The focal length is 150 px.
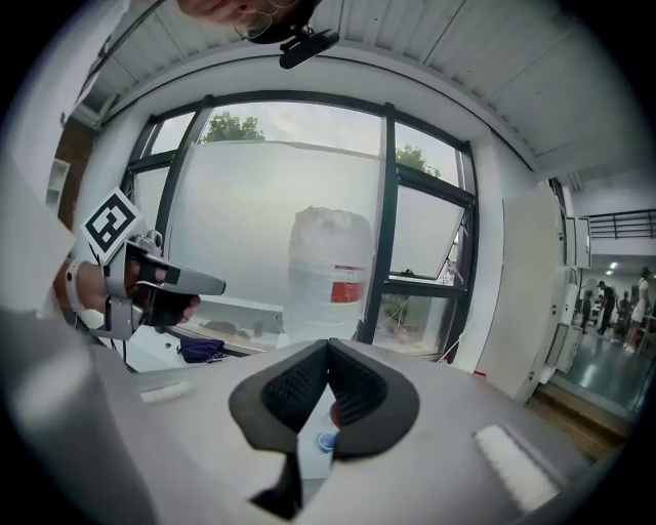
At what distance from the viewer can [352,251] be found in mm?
396

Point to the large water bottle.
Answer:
(330, 271)

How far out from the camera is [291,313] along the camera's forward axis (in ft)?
1.379

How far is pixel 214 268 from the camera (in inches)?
37.60

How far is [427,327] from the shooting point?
1.327 m

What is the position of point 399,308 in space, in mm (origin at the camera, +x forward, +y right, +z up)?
(1298, 637, -423)

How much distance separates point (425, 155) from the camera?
1.118 meters

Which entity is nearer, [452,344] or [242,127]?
[242,127]

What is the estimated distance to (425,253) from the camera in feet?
4.085

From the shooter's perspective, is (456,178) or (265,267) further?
(456,178)

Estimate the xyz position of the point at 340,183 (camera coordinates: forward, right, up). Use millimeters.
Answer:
(1012, 85, 545)

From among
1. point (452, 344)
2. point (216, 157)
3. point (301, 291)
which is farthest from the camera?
point (452, 344)

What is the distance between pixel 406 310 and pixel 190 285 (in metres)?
1.517

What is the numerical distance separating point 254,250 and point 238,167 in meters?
0.637

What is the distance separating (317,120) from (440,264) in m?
1.664

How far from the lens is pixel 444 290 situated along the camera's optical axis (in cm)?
104.9

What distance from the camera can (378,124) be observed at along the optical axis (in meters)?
1.035

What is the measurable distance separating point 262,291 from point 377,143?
4.663 feet
